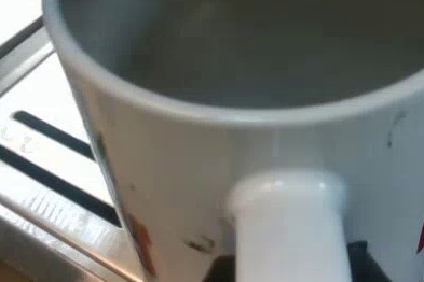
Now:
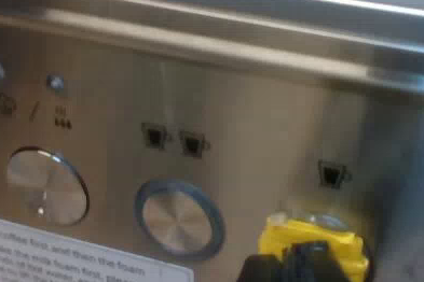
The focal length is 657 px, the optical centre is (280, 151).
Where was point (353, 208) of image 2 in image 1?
out of view
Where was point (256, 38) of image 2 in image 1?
out of view
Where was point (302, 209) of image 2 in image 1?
out of view
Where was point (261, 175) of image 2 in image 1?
out of view
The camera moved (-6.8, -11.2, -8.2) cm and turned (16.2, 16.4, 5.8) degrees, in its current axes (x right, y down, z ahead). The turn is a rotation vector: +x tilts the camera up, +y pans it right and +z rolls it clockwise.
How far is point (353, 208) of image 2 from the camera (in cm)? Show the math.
Match in image 1: out of view, so can't triangulate
Estimated depth ≈ 12.0 cm
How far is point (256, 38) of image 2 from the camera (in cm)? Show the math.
Match in image 1: out of view, so can't triangulate
Estimated depth ≈ 10.8 cm
